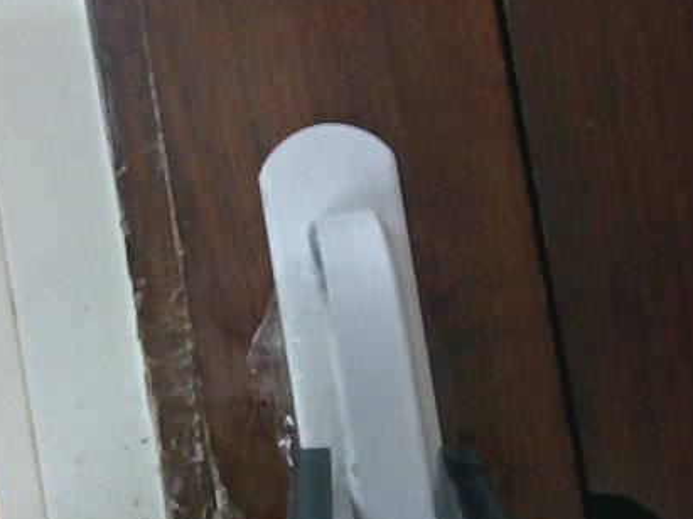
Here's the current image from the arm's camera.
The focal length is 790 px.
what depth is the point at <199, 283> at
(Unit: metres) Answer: 0.177 metres
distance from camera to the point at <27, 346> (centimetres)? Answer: 17.9 centimetres
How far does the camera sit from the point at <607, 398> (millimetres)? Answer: 181 millimetres
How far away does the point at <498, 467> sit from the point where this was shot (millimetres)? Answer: 179 millimetres
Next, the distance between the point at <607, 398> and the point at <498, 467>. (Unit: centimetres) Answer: 3.0 centimetres
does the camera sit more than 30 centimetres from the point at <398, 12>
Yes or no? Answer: no
